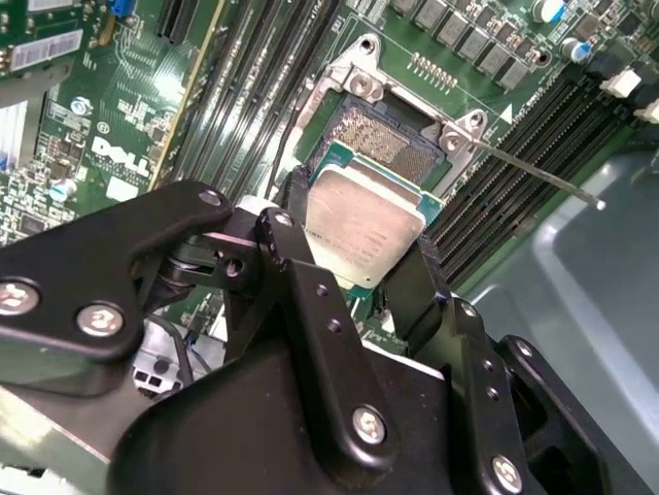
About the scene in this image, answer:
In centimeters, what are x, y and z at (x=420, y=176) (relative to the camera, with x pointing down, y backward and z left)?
(-3.1, -18.6, -4.2)

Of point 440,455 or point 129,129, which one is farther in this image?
point 129,129

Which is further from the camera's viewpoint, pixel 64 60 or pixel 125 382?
pixel 64 60

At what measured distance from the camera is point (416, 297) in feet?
0.453

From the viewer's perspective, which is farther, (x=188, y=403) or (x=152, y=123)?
(x=152, y=123)

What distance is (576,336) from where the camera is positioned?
6.37 inches

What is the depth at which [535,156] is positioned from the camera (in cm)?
18.0

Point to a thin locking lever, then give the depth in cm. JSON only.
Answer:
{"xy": [536, 172], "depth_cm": 13.5}

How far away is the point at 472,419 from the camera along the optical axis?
0.254 ft

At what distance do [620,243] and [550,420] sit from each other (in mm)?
105

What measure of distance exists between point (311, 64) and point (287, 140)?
33 mm

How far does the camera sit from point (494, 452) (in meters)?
0.072

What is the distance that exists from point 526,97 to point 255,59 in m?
0.112

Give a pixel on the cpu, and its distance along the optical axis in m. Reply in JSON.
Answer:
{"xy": [366, 232], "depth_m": 0.154}

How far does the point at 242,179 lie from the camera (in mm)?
190

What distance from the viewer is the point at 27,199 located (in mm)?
202

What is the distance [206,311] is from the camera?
0.243 meters

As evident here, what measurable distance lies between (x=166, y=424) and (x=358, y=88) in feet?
0.465

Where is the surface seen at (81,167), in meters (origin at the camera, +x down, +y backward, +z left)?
(-0.036, -0.191, 0.116)
